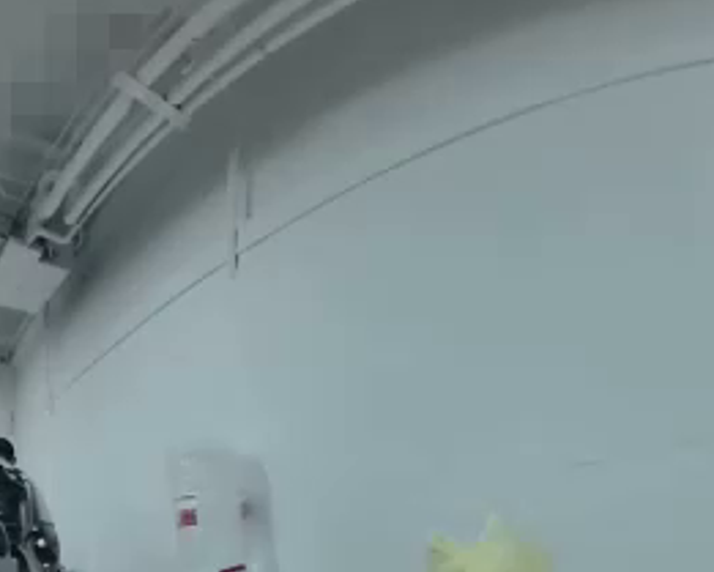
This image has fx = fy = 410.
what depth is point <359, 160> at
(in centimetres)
~161.3 centimetres.
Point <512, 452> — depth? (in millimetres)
~918 millimetres.
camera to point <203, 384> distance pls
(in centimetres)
~181.9 centimetres.
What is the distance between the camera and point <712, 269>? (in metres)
~0.761 metres.
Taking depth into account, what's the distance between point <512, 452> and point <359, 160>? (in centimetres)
~117.8 centimetres.
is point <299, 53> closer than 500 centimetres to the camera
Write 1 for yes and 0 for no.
1
